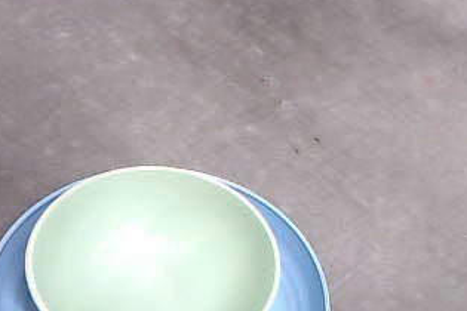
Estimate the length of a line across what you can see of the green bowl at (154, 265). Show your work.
Physical size: about 14.1 cm
Edge pixels: (30, 292), (276, 243)
Apparent size = sqrt((276 - 30)^2 + (292 - 243)^2) = 251 px
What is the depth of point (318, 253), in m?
0.478
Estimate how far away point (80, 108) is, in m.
0.516
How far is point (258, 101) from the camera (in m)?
0.570
